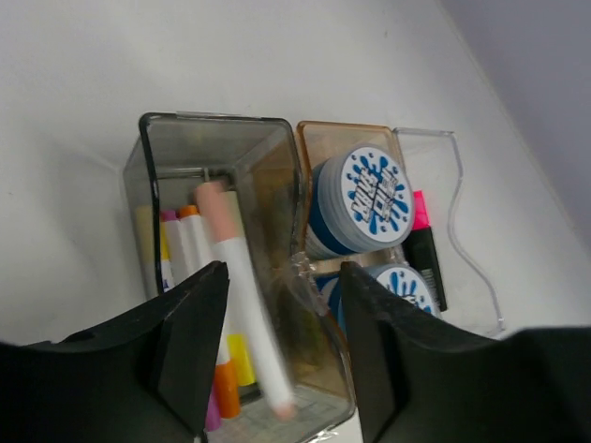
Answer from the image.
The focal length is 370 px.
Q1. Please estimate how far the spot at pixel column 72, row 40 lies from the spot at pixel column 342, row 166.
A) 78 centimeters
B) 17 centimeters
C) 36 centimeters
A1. B)

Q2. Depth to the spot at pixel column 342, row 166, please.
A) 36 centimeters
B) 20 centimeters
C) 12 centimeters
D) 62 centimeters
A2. B)

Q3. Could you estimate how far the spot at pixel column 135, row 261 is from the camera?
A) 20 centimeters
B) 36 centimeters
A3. A)

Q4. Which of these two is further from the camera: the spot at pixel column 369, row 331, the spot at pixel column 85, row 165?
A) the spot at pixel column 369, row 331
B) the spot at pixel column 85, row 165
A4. B)

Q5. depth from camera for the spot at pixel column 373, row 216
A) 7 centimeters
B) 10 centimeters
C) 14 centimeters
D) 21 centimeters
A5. D)

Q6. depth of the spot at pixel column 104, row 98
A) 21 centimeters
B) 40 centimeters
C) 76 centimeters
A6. A)

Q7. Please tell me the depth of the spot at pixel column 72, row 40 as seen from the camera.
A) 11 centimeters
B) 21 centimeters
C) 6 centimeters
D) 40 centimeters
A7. B)

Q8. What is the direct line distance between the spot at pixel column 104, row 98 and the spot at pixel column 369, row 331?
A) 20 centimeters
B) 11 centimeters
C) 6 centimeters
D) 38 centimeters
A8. A)

